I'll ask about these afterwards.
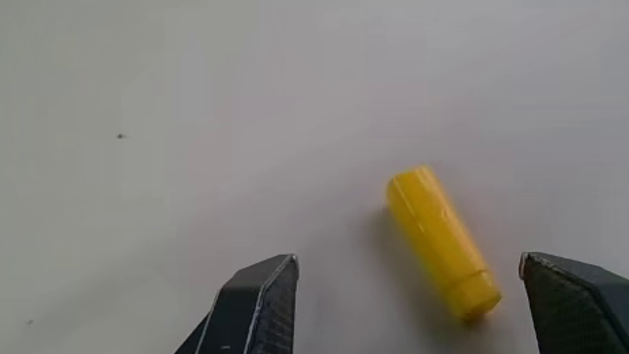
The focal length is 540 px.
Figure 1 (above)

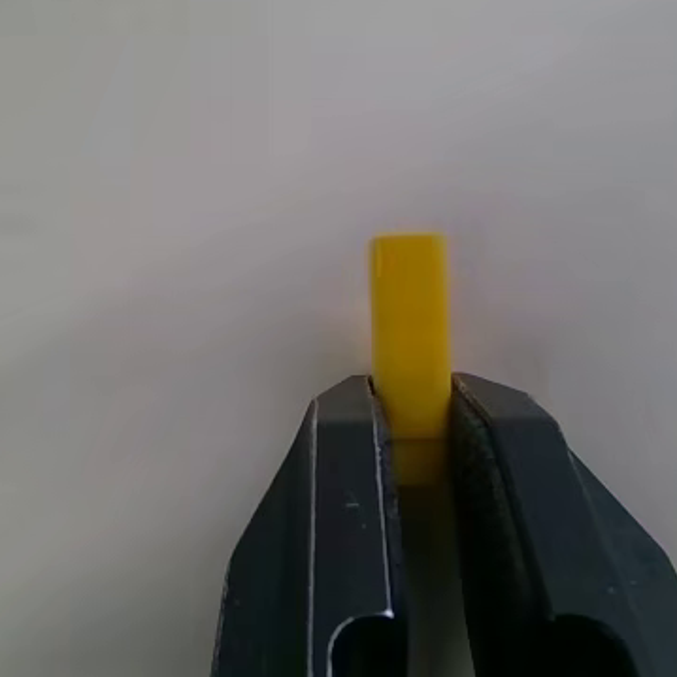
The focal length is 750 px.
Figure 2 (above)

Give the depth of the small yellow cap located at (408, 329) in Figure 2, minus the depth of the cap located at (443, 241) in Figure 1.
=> -2.2cm
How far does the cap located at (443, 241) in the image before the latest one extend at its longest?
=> 3.6cm
